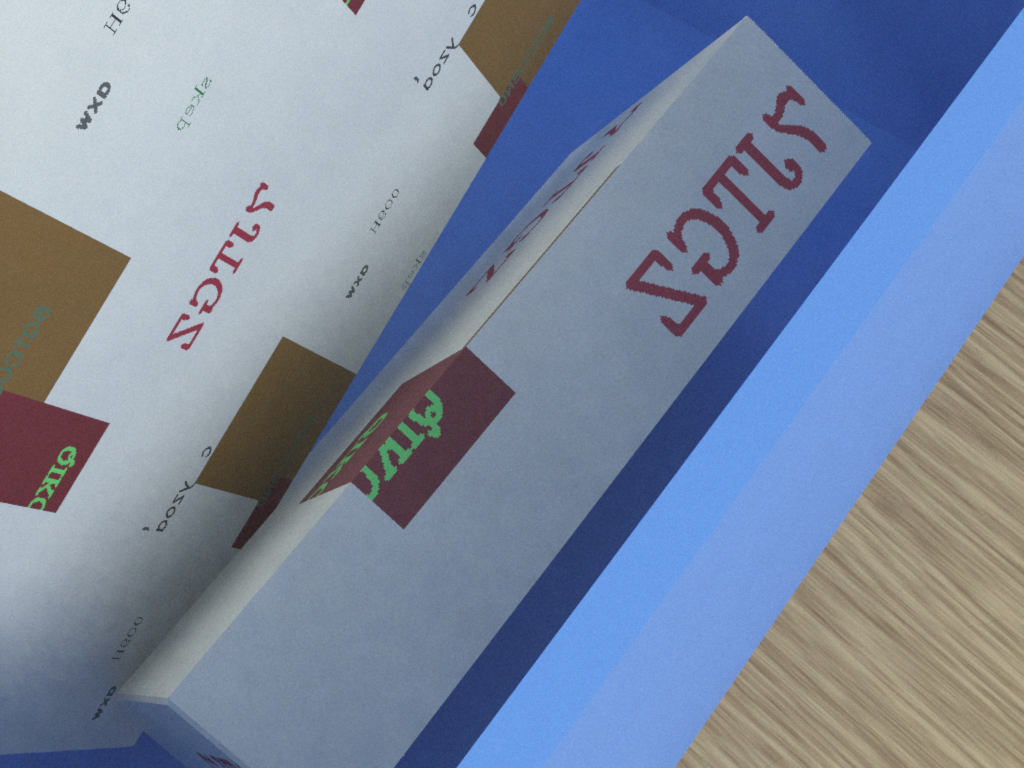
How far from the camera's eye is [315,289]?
0.287 m

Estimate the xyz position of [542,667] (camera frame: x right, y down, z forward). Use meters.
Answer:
(0.003, 0.031, 0.169)

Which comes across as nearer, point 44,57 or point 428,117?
point 44,57

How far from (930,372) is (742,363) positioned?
5.3 centimetres

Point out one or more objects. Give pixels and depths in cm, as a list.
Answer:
- box (498, 424): 27.0 cm

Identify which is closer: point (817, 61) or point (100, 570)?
point (100, 570)

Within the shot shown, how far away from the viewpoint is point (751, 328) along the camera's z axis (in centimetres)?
38.0

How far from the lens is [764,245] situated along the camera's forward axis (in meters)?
0.297

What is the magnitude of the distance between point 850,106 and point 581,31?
7.6cm

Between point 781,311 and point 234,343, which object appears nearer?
point 234,343

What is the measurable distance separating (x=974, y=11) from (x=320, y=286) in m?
0.173

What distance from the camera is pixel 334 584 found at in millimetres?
255

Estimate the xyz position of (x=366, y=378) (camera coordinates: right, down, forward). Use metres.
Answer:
(-0.036, -0.001, 0.375)

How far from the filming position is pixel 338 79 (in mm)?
258

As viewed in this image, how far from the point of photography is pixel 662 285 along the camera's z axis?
0.942 ft

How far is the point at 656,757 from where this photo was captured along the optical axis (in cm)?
27.9

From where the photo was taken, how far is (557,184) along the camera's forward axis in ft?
1.161

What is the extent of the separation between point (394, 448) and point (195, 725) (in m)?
0.056
